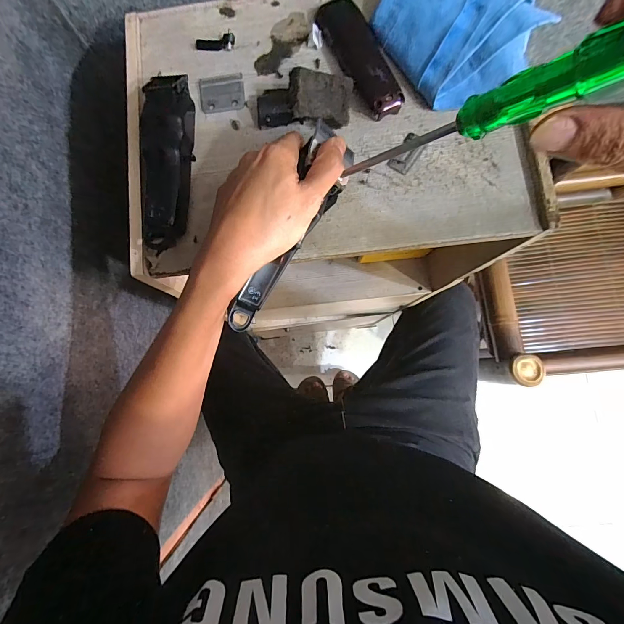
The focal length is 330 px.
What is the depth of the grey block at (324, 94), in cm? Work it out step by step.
Edge pixels: (288, 89), (352, 89)
Actual span: about 6.2 cm
Apparent span = 352 - 288 = 64 px
Depth = focal length * actual span / apparent span = 330 * 6.2 / 64 = 32.0 cm
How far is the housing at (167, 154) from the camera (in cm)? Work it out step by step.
Edge pixels: (167, 75), (167, 249)
Actual span: about 16.7 cm
Apparent span = 249 - 75 = 174 px
Depth = focal length * actual span / apparent span = 330 * 16.7 / 174 = 31.7 cm
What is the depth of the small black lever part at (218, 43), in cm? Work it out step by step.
Edge pixels: (195, 48), (235, 40)
Actual span: about 4.3 cm
Apparent span = sqrt((235 - 195)^2 + (48 - 40)^2) = 41 px
Depth = focal length * actual span / apparent span = 330 * 4.3 / 41 = 34.6 cm
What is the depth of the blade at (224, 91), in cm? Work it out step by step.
Edge pixels: (199, 96), (244, 91)
Actual span: about 4.8 cm
Apparent span = sqrt((244 - 199)^2 + (96 - 91)^2) = 45 px
Depth = focal length * actual span / apparent span = 330 * 4.8 / 45 = 35.2 cm
